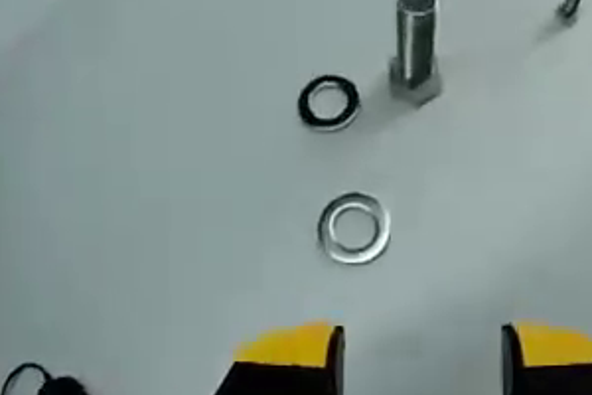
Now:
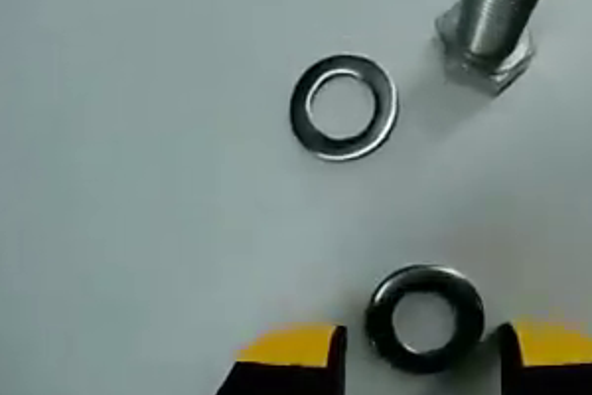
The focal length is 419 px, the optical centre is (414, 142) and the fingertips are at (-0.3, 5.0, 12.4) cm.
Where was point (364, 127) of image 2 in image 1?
[338, 114]
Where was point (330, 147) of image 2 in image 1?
[316, 122]
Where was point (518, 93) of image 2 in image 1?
[432, 108]
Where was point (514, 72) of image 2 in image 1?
[430, 93]
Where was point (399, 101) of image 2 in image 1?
[360, 103]
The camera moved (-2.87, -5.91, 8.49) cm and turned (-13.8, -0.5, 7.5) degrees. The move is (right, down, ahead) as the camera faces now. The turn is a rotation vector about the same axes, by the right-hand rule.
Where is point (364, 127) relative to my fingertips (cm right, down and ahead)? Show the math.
In image 1: (338, 114)
Lens distortion: small
Without the rotation = (338, 114) rotated by (13.8, 0.5, -7.5) degrees = (329, 20)
Parallax in y = 20 − 127 = -107 px
Pixels from centre = 20 − 142 = -122 px
Depth = (focal length × move down − pixels from centre × move ahead) / parallax = (419 × (-5.91) − (-122) × 8.49) / (-107) = (-2476.29 − (-1035.78)) / (-107) = -1440.51 / (-107) = 13.5 cm
Right of the camera = (x − centre x) × depth / focal length = (364 − 414) × 13.5 / 419 = -1.6 cm
Down from the camera = (y − centre y) × depth / focal length = (127 − 142) × 13.5 / 419 = -0.5 cm
Offset = (right, down, depth) − fingertips = (-1.6, -0.5, 13.5) − (-0.3, 5.0, 12.4) = (-1.3, -5.5, 1.1) cm
Would closing now pinch that exact spot? no
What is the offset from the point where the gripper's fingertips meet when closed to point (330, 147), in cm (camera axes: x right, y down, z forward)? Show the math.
In image 1: (316, 122)
Lens distortion: small
Without the rotation = (316, 122) rotated by (13.8, 0.5, -7.5) degrees = (308, 32)
Parallax in y = 32 − 147 = -115 px
Pixels from centre = 32 − 142 = -110 px
Depth = (focal length × move down − pixels from centre × move ahead) / parallax = (419 × (-5.91) − (-110) × 8.49) / (-115) = (-2476.29 − (-933.9)) / (-115) = -1542.39 / (-115) = 13.4 cm
Right of the camera = (x − centre x) × depth / focal length = (330 − 414) × 13.4 / 419 = -2.7 cm
Down from the camera = (y − centre y) × depth / focal length = (147 − 142) × 13.4 / 419 = 0.2 cm
Offset = (right, down, depth) − fingertips = (-2.7, 0.2, 13.4) − (-0.3, 5.0, 12.4) = (-2.4, -4.8, 1.0) cm
Would closing now pinch that exact spot? no
